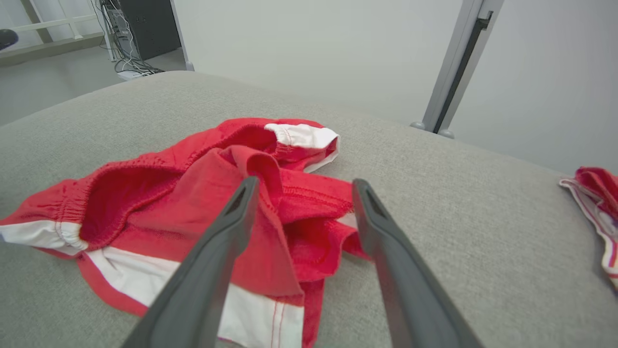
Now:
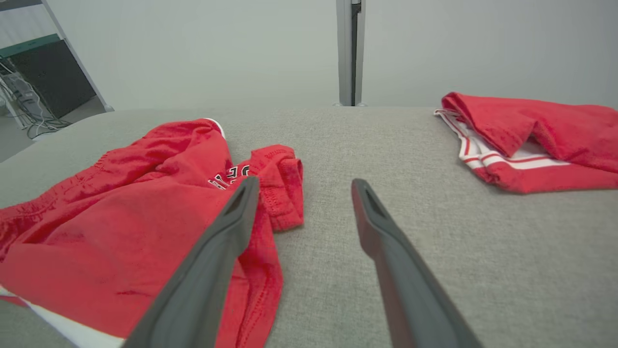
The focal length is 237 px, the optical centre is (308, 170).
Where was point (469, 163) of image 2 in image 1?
[614, 280]
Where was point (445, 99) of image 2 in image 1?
[587, 173]
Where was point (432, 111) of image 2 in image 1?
[558, 180]
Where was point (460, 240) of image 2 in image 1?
out of view
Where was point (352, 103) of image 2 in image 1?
[436, 127]
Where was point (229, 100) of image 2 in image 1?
[303, 88]
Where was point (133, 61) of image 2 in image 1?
[224, 25]
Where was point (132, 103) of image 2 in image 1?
[211, 65]
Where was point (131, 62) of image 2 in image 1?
[221, 25]
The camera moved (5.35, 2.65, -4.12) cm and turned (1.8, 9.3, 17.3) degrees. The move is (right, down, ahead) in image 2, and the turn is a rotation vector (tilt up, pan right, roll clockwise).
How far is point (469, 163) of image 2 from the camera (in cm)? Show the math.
Match in image 1: (614, 280)
Lens distortion: too large to triangulate
Estimated depth ≈ 23.1 cm
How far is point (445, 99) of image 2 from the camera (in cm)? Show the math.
Match in image 1: (587, 173)
Lens distortion: too large to triangulate
Estimated depth ≈ 31.8 cm
